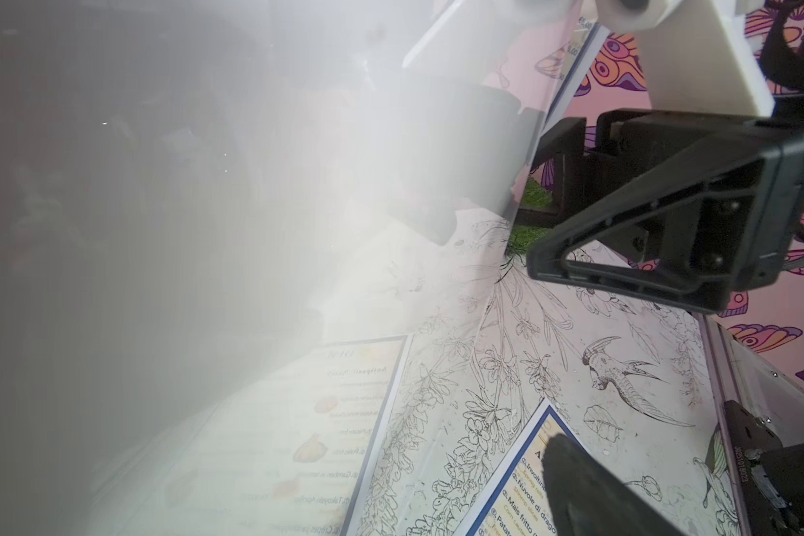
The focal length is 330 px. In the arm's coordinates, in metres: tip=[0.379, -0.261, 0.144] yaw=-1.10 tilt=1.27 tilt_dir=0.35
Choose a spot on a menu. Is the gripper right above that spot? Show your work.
Menu: at (506, 529)
Where the gripper would land: (298, 526)
Offset right in the picture ≈ 0.144 m
Offset up in the picture ≈ 0.006 m
Picture right, in the arm's axes = (cos(yaw), sin(yaw)) = (cos(-1.10), sin(-1.10)) = (0.454, -0.891)
Picture up, in the arm's axes = (-sin(yaw), cos(yaw)) = (0.891, 0.454)
Move = offset right × picture right + offset up × picture up = 0.144 × (0.454, -0.891) + 0.006 × (0.891, 0.454) = (0.071, -0.126) m
Target = tip + move = (0.379, -0.261) + (0.071, -0.126) = (0.450, -0.387) m
Distance to move = √(0.071² + (-0.126)²) = 0.145 m
Lined up (within 0.02 m)? 0.145 ≥ 0.02, so no
